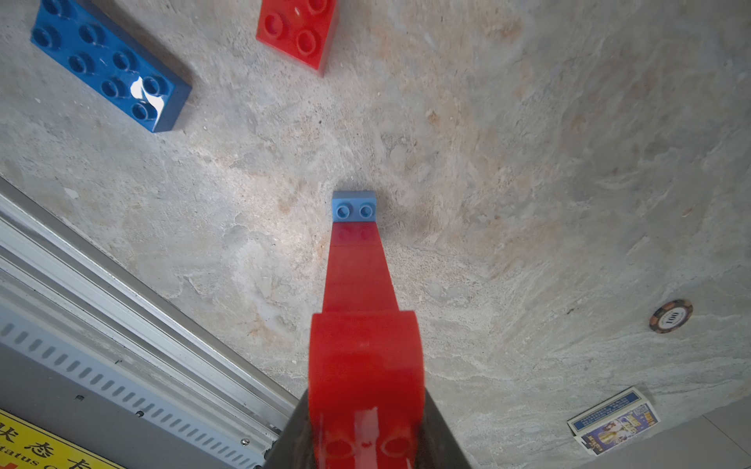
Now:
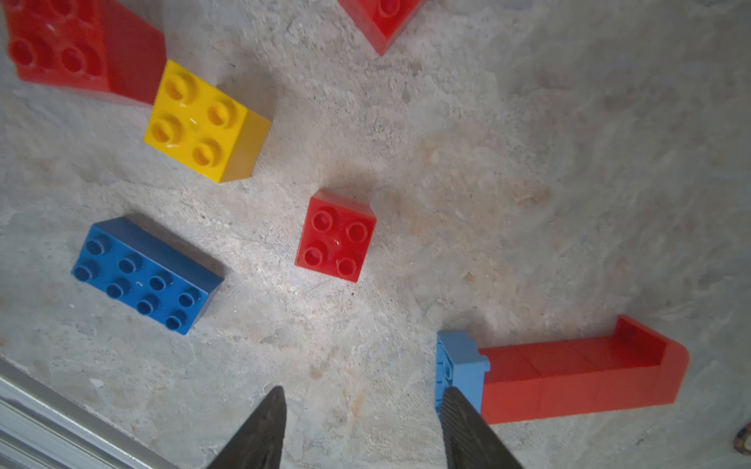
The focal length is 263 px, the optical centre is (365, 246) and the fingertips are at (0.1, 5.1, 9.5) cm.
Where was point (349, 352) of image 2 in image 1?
[315, 188]
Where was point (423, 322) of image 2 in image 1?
[387, 163]
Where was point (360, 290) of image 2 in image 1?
[327, 118]
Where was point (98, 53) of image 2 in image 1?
out of view
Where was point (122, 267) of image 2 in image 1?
[83, 36]
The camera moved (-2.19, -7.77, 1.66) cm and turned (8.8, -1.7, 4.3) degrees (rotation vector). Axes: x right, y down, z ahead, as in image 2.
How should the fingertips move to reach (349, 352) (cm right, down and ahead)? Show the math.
Match in image 1: (315, 188)
Lens distortion: small, but non-square pixels can throw off triangulation
Depth by eye ≈ 18.6 cm
Right of the camera ≈ -1.1 cm
Down from the camera ≈ 7.0 cm
Offset = (right, down, depth) − fingertips = (-1.1, 7.0, 18.6) − (0.1, 5.1, 9.5) = (-1.2, 1.9, 9.1) cm
Would the fingertips close on that exact spot? no
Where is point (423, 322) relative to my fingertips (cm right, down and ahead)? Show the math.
Match in image 1: (387, 163)
Lens distortion: small, but non-square pixels can throw off triangulation
Depth by eye ≈ 18.4 cm
Right of the camera ≈ 4.1 cm
Down from the camera ≈ 5.0 cm
Offset = (right, down, depth) − fingertips = (4.1, 5.0, 18.4) − (0.1, 5.1, 9.5) = (4.0, -0.1, 8.9) cm
Would the fingertips close on that exact spot? no
